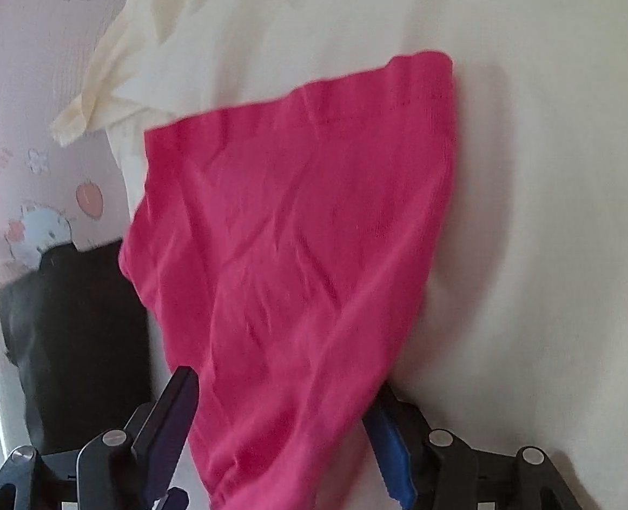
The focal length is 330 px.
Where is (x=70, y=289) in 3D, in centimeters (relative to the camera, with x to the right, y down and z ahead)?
(-23.7, 3.0, 26.2)

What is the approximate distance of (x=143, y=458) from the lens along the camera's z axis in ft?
0.206

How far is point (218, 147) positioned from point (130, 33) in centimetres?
22.6

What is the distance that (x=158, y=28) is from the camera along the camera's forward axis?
23.6cm

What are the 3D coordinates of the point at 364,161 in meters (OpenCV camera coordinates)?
(0.018, -0.033, 0.114)

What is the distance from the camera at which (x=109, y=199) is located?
412 mm

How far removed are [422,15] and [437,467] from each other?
0.148m

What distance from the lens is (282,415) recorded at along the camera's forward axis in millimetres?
129

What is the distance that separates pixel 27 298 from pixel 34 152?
23.6 cm

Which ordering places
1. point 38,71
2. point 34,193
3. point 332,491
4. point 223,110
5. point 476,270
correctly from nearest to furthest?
point 476,270 < point 332,491 < point 223,110 < point 38,71 < point 34,193

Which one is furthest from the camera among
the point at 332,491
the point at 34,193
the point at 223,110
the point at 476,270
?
the point at 34,193

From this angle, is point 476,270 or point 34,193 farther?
point 34,193

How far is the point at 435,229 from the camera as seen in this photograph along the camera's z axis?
94 millimetres

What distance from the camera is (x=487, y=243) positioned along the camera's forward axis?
89 mm

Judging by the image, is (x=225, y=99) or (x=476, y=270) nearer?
(x=476, y=270)

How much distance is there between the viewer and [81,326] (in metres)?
0.251

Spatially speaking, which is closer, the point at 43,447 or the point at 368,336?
the point at 368,336

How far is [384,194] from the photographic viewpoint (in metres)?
0.108

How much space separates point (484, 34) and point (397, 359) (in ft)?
0.383

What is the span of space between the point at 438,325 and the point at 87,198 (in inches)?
20.31

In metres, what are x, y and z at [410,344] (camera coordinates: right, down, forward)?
(0.033, 0.029, 0.106)

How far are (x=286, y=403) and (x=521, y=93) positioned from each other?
0.467 feet

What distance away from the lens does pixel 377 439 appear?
9.2 cm
